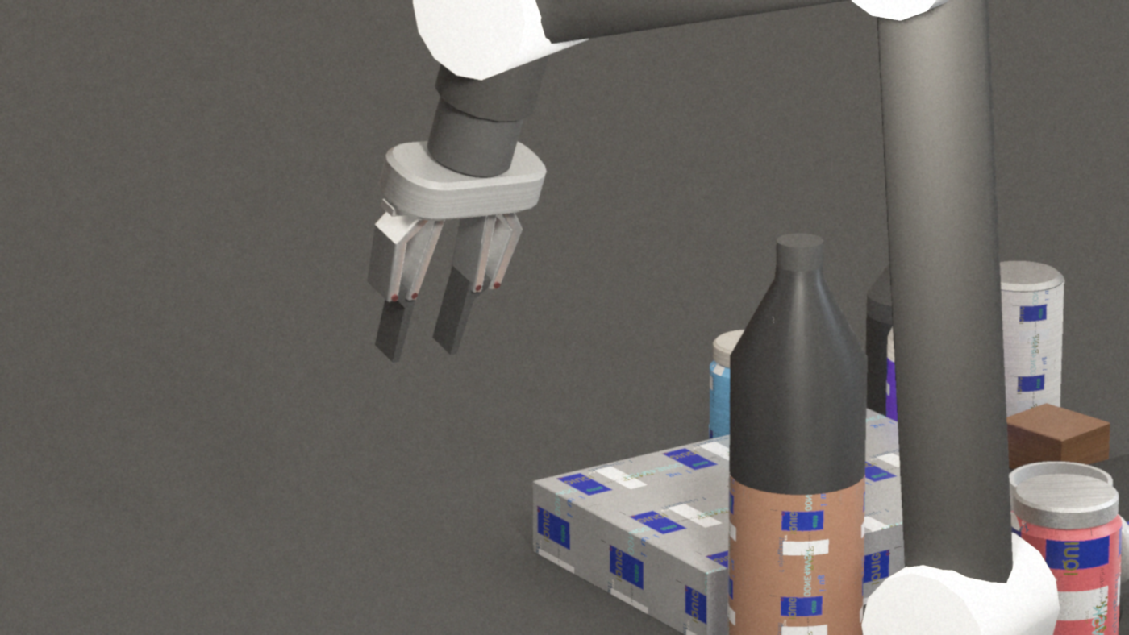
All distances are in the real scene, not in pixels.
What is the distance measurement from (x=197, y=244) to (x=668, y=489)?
0.85 meters

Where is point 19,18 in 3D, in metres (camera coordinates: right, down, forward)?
(-0.561, -0.308, 4.618)

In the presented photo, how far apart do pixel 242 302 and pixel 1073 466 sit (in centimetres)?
87.5

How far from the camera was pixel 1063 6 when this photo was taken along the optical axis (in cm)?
464.6

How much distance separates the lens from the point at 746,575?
2885 mm

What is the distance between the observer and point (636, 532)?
10.071ft

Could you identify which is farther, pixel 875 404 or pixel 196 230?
pixel 196 230

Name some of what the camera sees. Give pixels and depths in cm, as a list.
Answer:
- bottle (797, 458): 284.3 cm
- jar (1075, 546): 285.3 cm

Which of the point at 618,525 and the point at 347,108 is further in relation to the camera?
the point at 347,108

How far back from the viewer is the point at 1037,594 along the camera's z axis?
8.807 feet

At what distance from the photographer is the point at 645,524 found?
3.08 metres

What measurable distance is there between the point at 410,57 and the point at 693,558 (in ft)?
4.99

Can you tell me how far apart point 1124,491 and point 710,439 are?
30.4 centimetres

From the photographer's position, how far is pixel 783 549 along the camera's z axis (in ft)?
9.40

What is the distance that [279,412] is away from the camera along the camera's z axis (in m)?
3.46

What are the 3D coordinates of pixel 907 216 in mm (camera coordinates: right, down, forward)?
(199, -59, 2600)

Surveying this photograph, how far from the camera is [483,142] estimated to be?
278.1 centimetres

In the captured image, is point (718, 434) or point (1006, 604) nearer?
point (1006, 604)
